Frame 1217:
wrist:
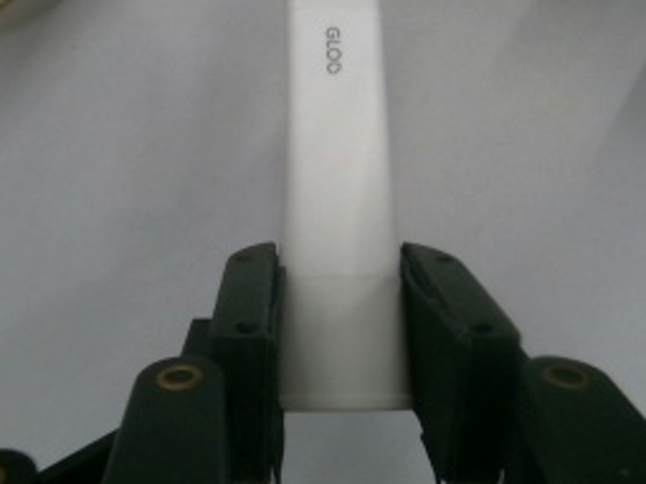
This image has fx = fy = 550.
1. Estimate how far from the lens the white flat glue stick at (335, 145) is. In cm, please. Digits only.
8.8
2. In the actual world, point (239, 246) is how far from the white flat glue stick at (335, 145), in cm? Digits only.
6.6
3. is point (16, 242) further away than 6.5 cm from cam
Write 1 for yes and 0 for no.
1
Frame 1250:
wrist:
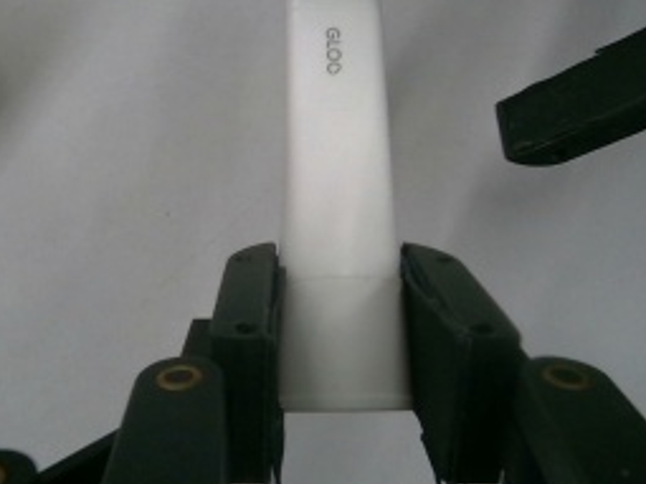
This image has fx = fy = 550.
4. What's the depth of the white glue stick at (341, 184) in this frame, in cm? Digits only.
8.6
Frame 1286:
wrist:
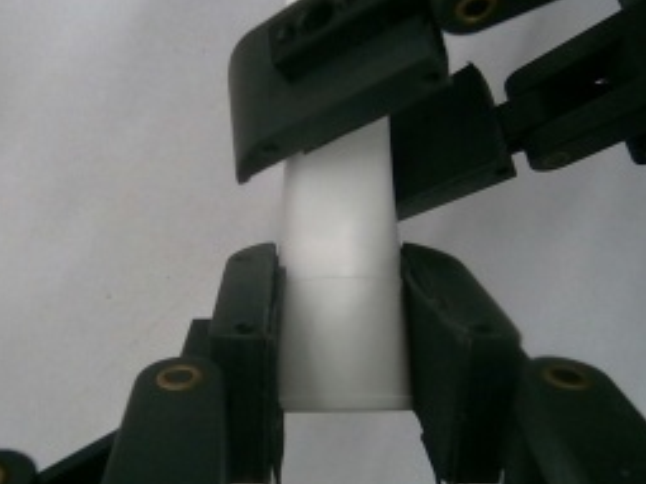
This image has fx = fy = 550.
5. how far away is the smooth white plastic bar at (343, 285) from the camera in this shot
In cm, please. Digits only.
8.3
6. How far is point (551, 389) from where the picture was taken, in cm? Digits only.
6.6
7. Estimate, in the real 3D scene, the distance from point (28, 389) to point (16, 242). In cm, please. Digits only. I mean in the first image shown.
3.8
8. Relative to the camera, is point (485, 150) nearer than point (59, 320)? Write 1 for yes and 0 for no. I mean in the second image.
0
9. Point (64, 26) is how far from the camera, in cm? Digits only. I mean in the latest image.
17.8
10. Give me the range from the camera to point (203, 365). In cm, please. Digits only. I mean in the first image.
6.9
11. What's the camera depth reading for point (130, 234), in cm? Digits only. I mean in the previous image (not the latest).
16.7
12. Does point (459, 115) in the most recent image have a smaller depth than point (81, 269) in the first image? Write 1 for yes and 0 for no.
1
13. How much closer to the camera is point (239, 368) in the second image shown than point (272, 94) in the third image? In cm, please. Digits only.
2.3
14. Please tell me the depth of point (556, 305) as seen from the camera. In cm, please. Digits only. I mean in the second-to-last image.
18.5
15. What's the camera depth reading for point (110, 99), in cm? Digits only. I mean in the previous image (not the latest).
17.6
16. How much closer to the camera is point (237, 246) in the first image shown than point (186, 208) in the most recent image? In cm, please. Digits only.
2.5
